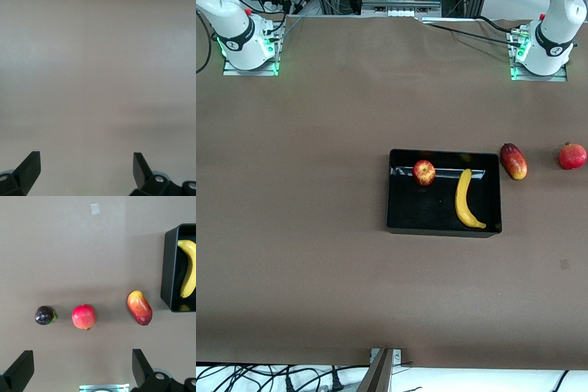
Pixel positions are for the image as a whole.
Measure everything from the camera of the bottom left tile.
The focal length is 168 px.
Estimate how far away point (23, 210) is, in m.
0.502
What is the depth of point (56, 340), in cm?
60.9
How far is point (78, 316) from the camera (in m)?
0.520
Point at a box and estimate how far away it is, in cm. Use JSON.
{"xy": [166, 270], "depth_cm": 50.9}
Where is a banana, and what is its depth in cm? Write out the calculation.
Pixel: (191, 267)
Edges: (189, 240), (192, 292)
Span in pixels = sqrt((192 - 189)**2 + (292 - 240)**2) = 52 px
Real span ~ 16.3 cm
Depth = focal length * real span / span in pixels = 168 * 16.3 / 52 = 52.7 cm
